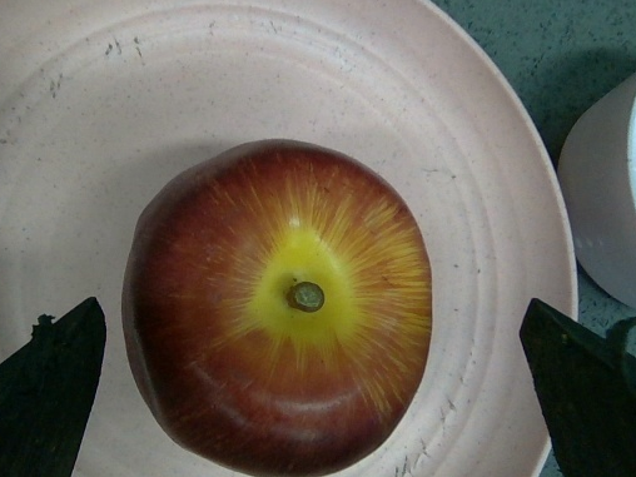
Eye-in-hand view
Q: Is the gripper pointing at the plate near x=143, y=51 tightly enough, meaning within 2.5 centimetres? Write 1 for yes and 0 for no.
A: 0
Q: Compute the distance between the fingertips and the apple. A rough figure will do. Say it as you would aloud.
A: one centimetre
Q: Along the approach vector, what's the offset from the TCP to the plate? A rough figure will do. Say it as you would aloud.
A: ten centimetres
